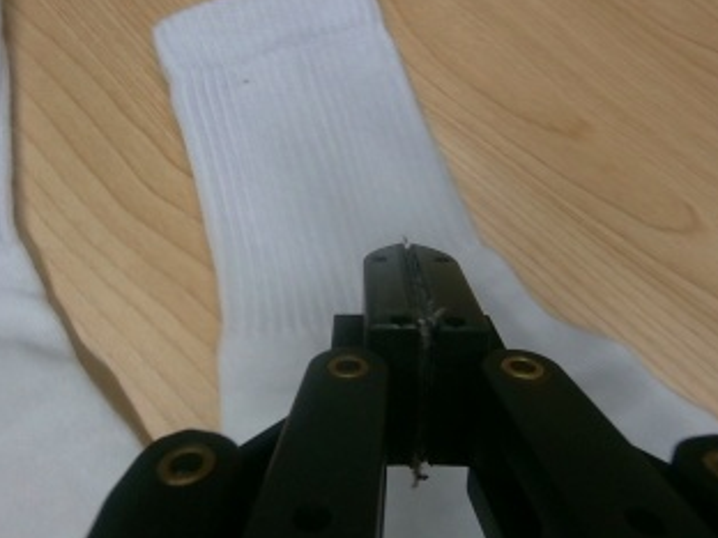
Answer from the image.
Q: How far from the camera would you say point <107, 428> is? Tell me briefly.
A: Around 12.1 centimetres.
Q: I'm checking: point <111, 63> further than 30 centimetres from the camera? Yes or no?
A: No.
Q: Where along the depth axis is point <215, 286>, counting from the camera? Tell me briefly.
A: Around 13.5 centimetres.
Q: Is the gap between the camera and point <525, 318> smaller than 20 centimetres? Yes or no?
A: Yes.
